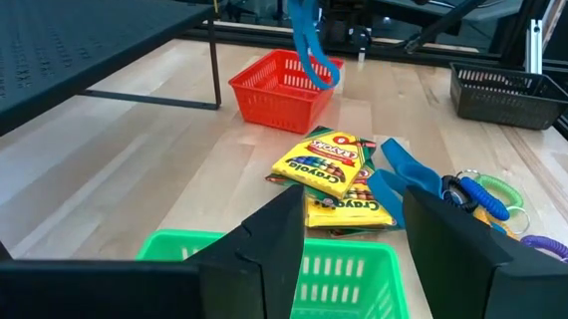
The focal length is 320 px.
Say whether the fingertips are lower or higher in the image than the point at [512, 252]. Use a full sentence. In the image, the fingertips appear higher than the point at [512, 252].
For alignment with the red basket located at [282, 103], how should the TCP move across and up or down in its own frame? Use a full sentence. It's 57mm to the left and 30mm down in the gripper's frame.
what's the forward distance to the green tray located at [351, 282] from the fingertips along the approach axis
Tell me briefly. Roughly 63mm.
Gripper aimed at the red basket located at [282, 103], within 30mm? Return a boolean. false
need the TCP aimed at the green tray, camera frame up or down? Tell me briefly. Down, in the image.
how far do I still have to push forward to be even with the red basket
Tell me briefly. The red basket: 270mm.
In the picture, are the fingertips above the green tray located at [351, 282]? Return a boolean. True.
